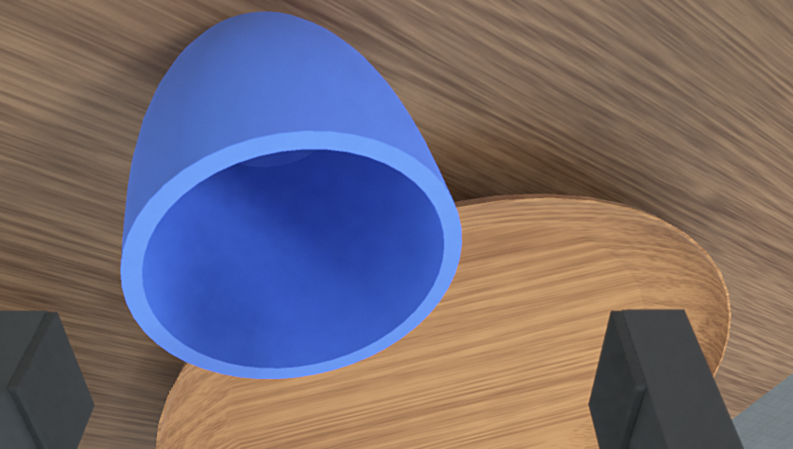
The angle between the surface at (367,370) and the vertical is 90°.
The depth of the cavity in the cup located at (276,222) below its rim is 7.7 cm.
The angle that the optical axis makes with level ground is 46°.
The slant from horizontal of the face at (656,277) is 25°.
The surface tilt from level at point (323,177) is 72°.
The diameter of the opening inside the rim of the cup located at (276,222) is 7.2 cm.
